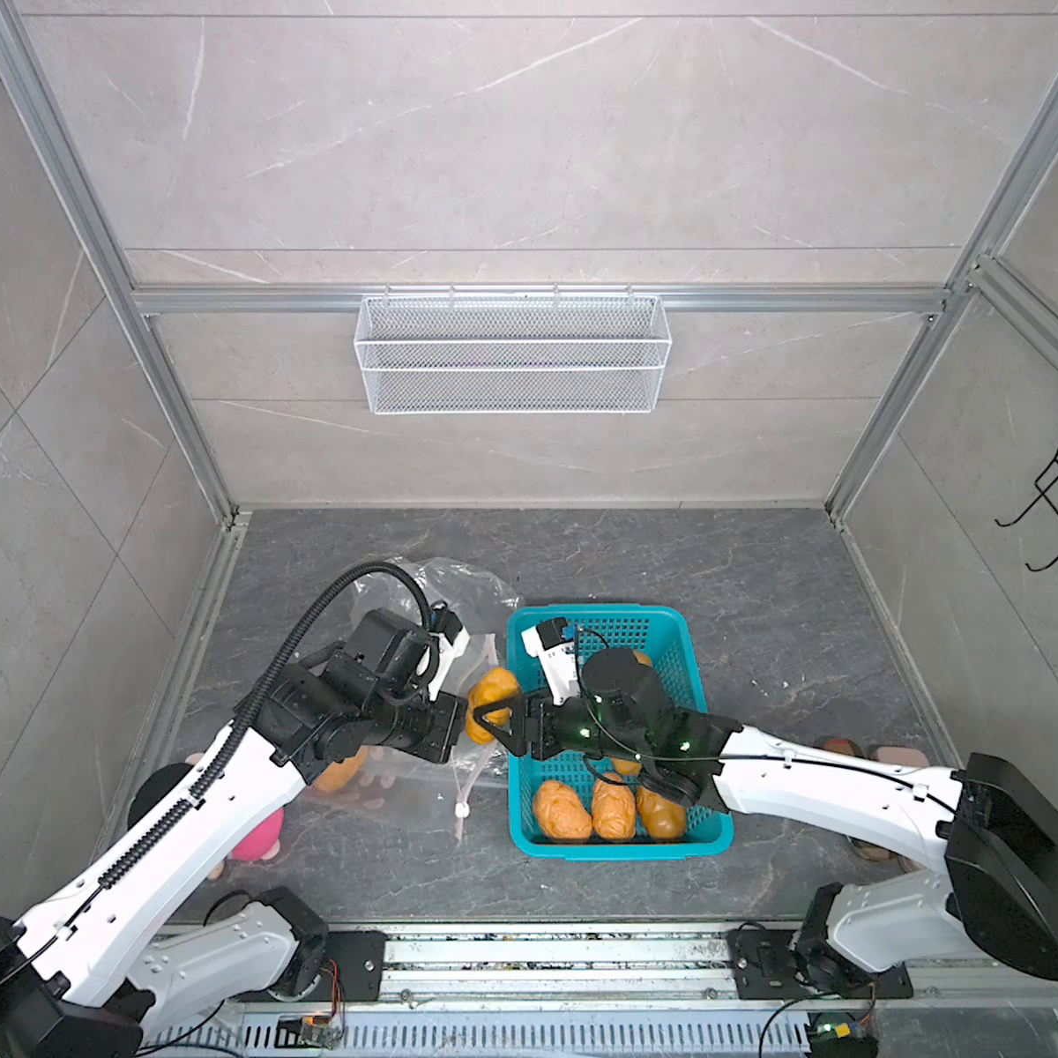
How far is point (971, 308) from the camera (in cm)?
93.4
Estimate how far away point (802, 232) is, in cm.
88.1
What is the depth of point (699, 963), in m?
0.763
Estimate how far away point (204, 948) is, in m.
0.548
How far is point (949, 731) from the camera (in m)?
0.993
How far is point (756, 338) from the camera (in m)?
1.002
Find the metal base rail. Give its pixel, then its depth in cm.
(443, 992), 74.3 cm
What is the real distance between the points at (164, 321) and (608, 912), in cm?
104.7
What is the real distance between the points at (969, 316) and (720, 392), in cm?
35.4
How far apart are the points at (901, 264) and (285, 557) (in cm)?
107.9
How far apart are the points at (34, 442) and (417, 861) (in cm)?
70.0
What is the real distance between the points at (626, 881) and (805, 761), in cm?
38.5
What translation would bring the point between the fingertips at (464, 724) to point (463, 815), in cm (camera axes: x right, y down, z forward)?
0.0, 9.9, -1.1
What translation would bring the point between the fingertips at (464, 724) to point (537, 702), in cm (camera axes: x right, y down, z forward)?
8.0, -3.7, -5.6
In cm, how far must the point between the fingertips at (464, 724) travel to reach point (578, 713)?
13.7
